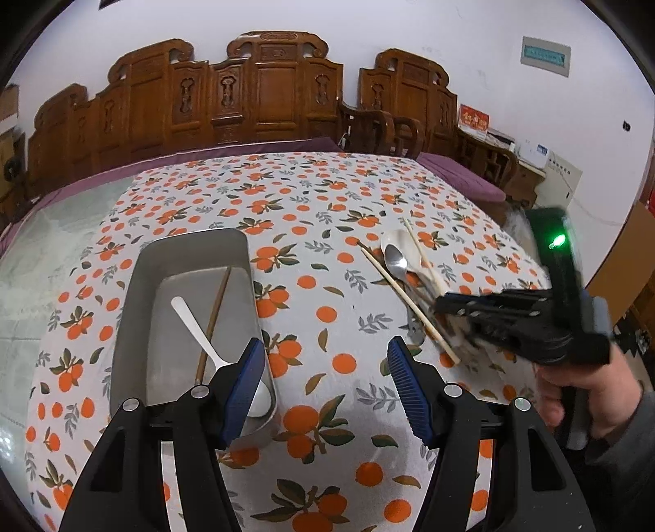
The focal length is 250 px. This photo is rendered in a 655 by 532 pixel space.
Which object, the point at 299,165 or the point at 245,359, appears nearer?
the point at 245,359

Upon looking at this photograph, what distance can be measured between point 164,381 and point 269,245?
0.21 meters

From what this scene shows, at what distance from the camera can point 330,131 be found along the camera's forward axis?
1171 mm

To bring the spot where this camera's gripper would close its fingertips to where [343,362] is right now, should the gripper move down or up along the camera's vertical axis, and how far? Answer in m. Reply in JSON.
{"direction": "down", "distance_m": 0.041}

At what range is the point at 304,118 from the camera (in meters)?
1.10

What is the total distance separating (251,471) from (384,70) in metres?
1.65

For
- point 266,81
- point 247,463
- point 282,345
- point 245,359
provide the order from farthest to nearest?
1. point 266,81
2. point 282,345
3. point 247,463
4. point 245,359

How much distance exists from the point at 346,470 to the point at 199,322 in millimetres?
188

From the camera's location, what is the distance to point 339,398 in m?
0.19

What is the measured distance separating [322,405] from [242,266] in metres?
0.18

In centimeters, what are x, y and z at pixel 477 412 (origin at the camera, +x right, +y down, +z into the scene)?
(4.7, 4.2, 6.1)

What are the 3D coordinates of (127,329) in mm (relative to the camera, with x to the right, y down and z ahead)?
(-168, 43, 161)

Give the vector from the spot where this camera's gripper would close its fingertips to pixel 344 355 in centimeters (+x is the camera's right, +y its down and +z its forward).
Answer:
(1.6, 3.6, 9.1)

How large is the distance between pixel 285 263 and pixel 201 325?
0.410 feet

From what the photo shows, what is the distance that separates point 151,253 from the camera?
0.738 ft

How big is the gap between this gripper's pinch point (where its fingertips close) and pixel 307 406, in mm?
87

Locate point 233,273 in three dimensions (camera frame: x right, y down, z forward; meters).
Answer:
(-0.108, -0.006, 0.275)

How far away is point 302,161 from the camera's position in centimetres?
58.6

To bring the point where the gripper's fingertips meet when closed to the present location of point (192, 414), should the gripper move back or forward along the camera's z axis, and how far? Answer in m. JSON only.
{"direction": "back", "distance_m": 0.070}

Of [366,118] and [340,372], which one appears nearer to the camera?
[340,372]

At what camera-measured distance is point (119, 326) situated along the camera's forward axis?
0.15 m

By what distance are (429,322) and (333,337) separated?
9.8 cm

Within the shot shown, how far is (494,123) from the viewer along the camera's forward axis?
4.300ft

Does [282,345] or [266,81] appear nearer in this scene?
[282,345]

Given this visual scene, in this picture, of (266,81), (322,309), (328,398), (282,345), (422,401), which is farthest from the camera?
(266,81)

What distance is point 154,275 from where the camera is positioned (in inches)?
9.27

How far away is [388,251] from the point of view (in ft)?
0.99
